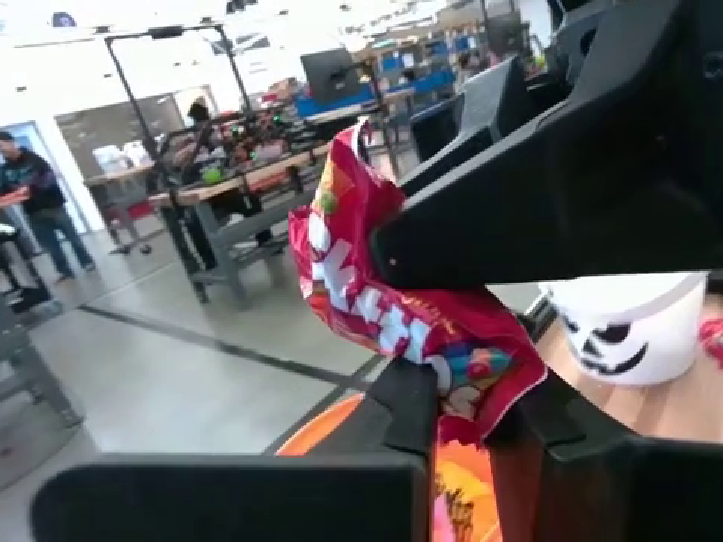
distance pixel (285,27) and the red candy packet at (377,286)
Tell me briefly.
Roughly 556.8 cm in a straight line.
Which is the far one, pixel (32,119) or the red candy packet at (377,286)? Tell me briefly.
Pixel (32,119) is further.
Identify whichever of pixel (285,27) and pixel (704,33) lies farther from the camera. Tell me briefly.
pixel (285,27)
